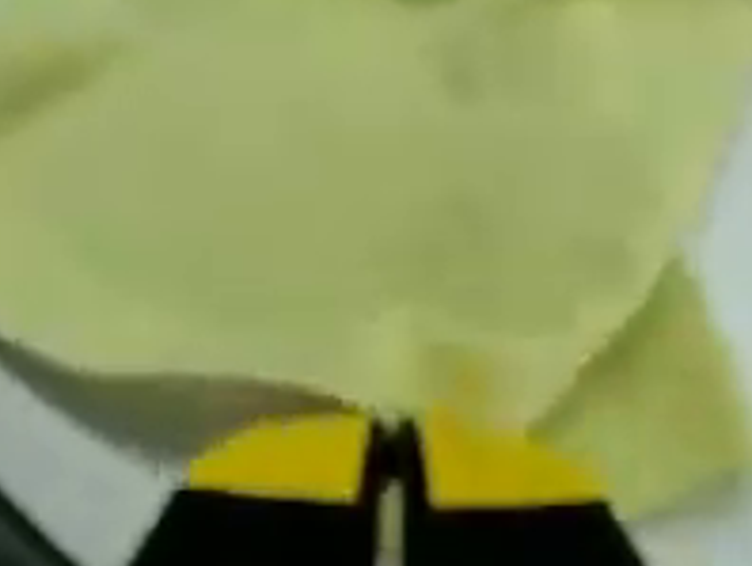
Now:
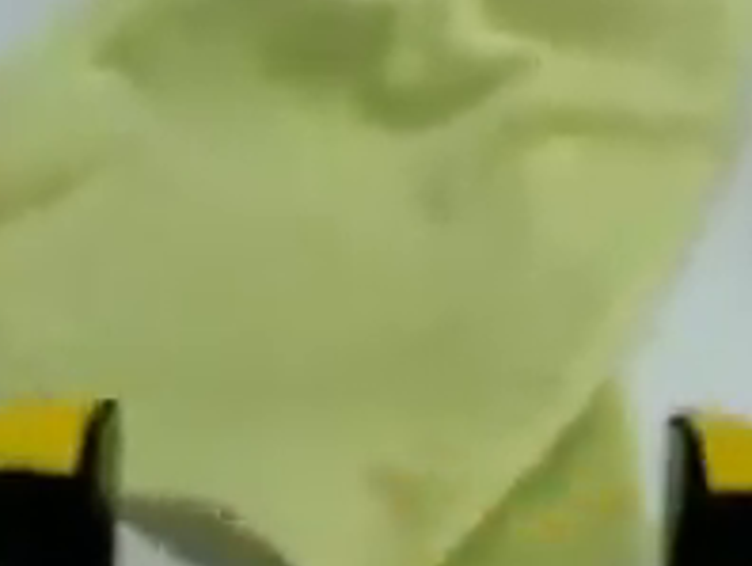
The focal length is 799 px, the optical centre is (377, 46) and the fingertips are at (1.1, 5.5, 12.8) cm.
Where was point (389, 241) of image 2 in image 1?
[413, 115]
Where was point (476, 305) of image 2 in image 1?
[518, 176]
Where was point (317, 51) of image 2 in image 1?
out of view
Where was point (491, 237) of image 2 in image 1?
[528, 104]
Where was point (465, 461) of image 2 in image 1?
[528, 339]
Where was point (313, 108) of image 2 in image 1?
out of view
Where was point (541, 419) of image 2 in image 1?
[609, 296]
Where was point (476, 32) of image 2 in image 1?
out of view
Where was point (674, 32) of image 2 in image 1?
out of view
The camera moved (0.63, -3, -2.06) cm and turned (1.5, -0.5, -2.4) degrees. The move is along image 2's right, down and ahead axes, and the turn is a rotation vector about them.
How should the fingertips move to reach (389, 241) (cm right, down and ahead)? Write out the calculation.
In image 1: (413, 115)
Lens distortion: small
With the camera's turn undone = (413, 115) rotated by (-1.5, 0.5, 2.4) degrees = (417, 138)
Shift in y = 138 − 241 = -103 px
Pixels from centre = 138 − 46 = 92 px
Depth = (focal length × move down − pixels from centre × move ahead) / shift = (799 × (-3) − 92 × (-2.06)) / (-103) = (-2397 − (-189.52)) / (-103) = -2207.48 / (-103) = 21.4 cm
Right of the camera = (x − centre x) × depth / focal length = (389 − 377) × 21.4 / 799 = 0.3 cm
Down from the camera = (y − centre y) × depth / focal length = (241 − 46) × 21.4 / 799 = 5.2 cm
Offset = (right, down, depth) − fingertips = (0.3, 5.2, 21.4) − (1.1, 5.5, 12.8) = (-0.8, -0.3, 8.6) cm
Would the fingertips close on that exact spot? no
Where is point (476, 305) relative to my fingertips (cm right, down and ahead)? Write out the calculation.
In image 1: (518, 176)
Lens distortion: too large to triangulate
Depth by eye ≈ 18.6 cm
Right of the camera ≈ 2.4 cm
Down from the camera ≈ 6.3 cm
Offset = (right, down, depth) − fingertips = (2.4, 6.3, 18.6) − (1.1, 5.5, 12.8) = (1.3, 0.8, 5.8) cm
Would the fingertips close on that exact spot? no
